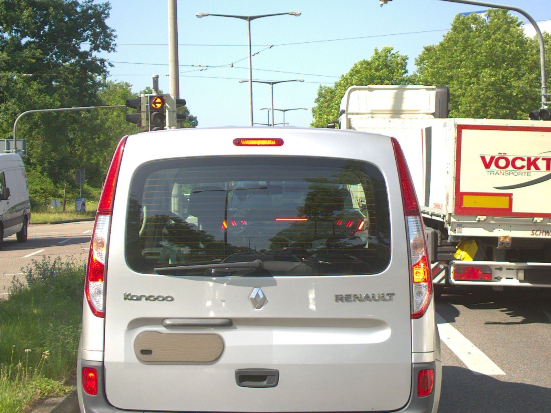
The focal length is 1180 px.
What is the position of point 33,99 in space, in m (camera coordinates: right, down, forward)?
(-13.87, -6.07, 67.50)

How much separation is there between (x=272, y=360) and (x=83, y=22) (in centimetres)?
7025

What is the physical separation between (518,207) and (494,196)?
10.9 inches

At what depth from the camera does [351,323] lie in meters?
5.35

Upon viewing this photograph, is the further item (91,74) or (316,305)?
(91,74)

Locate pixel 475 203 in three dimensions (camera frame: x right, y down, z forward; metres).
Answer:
(2.10, -0.03, 12.36)

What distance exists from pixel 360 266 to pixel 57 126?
64.2 m

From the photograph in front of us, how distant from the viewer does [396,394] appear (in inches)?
211

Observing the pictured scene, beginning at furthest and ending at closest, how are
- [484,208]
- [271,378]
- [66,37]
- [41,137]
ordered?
[66,37]
[41,137]
[484,208]
[271,378]

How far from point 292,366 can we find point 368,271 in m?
0.55

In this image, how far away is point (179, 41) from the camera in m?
23.9

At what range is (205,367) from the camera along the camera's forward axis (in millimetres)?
5340

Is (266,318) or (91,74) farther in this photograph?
(91,74)

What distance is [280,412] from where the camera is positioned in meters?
5.31

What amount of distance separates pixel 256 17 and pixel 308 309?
55.4 metres

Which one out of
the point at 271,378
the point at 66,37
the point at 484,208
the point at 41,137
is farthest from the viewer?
the point at 66,37

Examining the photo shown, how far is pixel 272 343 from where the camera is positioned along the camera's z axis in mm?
5332

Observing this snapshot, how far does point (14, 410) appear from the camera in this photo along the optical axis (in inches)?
260

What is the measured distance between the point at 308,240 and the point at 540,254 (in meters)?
11.3

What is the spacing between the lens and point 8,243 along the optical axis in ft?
104

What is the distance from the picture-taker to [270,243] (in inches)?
228

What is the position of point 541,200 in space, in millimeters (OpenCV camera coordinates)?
(2884, -65, 12783)
